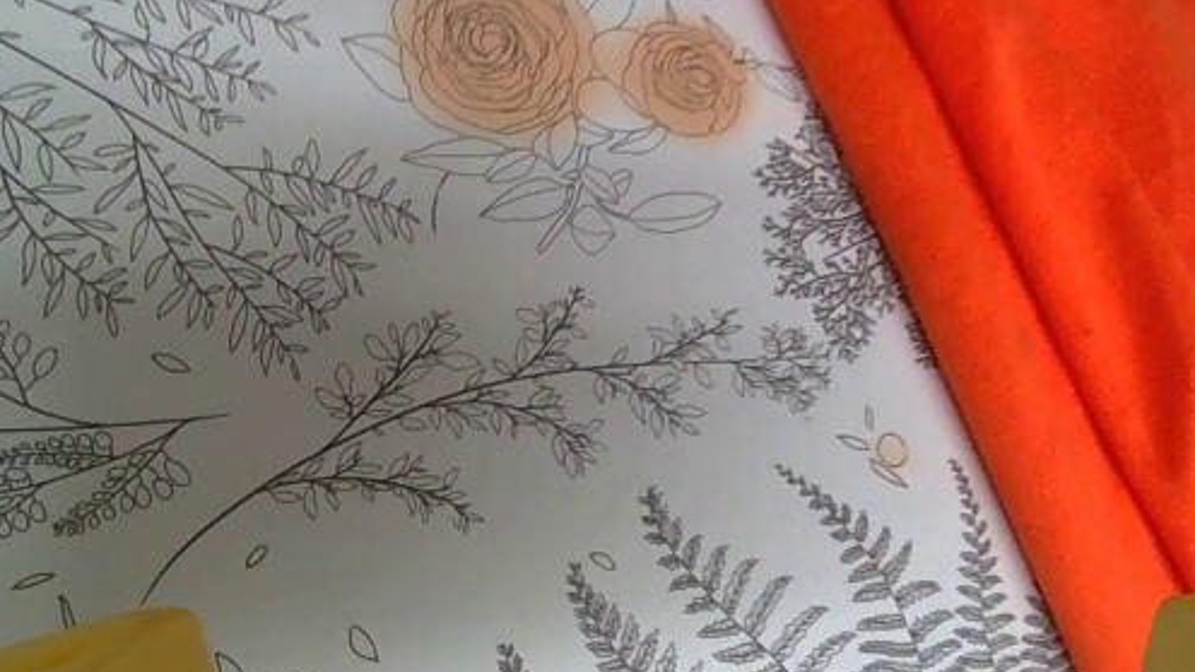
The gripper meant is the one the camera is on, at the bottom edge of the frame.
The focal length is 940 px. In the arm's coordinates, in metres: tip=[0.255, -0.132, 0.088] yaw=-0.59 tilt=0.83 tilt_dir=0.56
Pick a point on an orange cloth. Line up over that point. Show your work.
Orange cloth: pixel (1087, 167)
Where the gripper would land: (497, 620)
Error right in the picture ≈ 0.129 m
Error up in the picture ≈ 0.096 m
Picture right, in the arm's axes = (cos(yaw), sin(yaw)) = (cos(-0.59), sin(-0.59)) = (0.831, -0.556)
Picture up, in the arm's axes = (-sin(yaw), cos(yaw)) = (0.556, 0.831)
Move = error right * picture right + error up * picture up = 0.129 * (0.831, -0.556) + 0.096 * (0.556, 0.831) = (0.161, 0.008) m
New position = tip + move = (0.255, -0.132) + (0.161, 0.008) = (0.416, -0.124) m
Length of the move = sqrt(0.161^2 + 0.008^2) = 0.161 m
Lined up to begin with (within 0.02 m)? 0.161 >= 0.02, so no
